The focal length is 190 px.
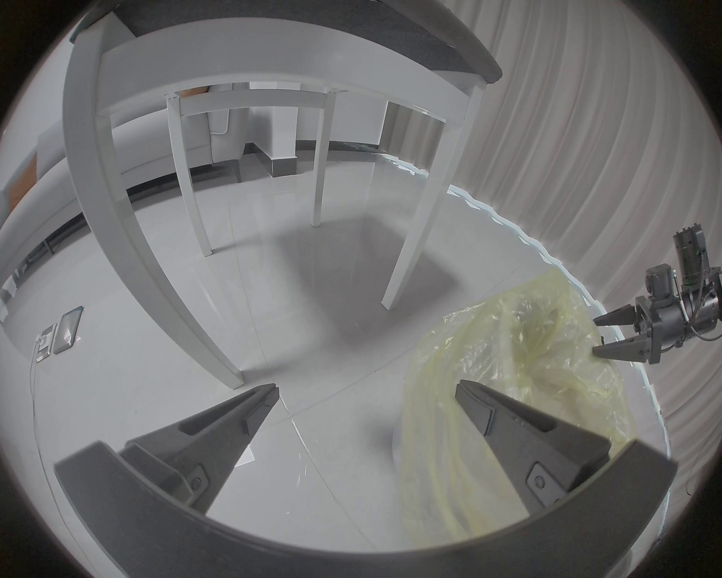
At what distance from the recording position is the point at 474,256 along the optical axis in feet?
2.23

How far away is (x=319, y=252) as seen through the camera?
51.7 centimetres

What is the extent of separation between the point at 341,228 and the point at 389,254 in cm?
18.6

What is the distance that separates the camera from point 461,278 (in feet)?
1.83

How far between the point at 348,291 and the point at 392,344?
154 mm

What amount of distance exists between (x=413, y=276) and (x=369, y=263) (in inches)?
4.94

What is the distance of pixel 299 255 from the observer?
1.625 ft

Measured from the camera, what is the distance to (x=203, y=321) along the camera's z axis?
1.045ft

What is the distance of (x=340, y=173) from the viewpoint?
106.4 centimetres

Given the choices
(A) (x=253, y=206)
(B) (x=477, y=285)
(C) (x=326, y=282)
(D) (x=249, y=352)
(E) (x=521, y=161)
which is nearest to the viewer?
(D) (x=249, y=352)

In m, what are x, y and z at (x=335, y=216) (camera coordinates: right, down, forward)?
(-0.095, -0.267, 0.674)

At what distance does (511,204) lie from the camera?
1.02 m

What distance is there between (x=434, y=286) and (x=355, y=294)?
8.80 inches

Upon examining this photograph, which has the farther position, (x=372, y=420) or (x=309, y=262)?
(x=309, y=262)

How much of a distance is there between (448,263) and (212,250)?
2.331 ft

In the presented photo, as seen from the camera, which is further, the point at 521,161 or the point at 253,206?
the point at 521,161

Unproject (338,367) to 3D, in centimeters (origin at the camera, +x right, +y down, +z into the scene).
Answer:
(-4.0, 13.4, 32.0)

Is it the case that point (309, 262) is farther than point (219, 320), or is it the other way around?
point (309, 262)

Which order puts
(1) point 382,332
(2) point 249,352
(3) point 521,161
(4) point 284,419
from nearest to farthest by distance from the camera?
(4) point 284,419
(2) point 249,352
(1) point 382,332
(3) point 521,161

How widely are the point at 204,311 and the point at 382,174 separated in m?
1.30

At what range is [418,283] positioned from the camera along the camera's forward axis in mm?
506

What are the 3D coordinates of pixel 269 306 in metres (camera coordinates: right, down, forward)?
(-0.189, 0.034, 0.375)

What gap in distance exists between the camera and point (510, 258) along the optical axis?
29.72 inches
